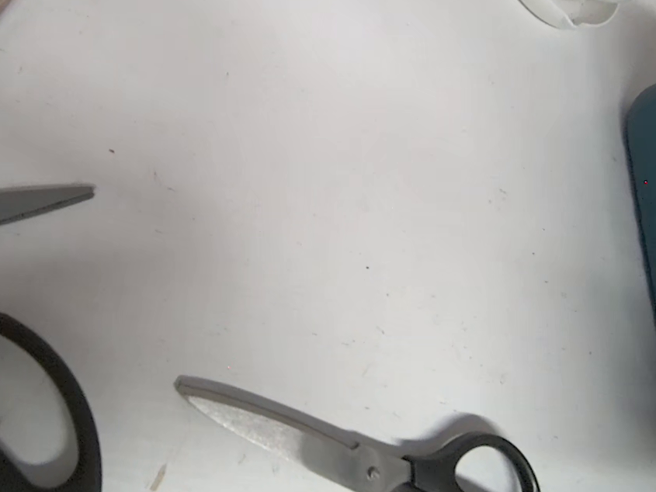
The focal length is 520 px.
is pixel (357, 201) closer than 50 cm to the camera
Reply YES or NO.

YES

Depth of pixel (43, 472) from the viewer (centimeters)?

14 cm

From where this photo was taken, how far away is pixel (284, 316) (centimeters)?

20 cm

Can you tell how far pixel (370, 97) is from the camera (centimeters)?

25 cm

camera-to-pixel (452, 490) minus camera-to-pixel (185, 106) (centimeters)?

3 cm

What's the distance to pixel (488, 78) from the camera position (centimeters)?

31 cm

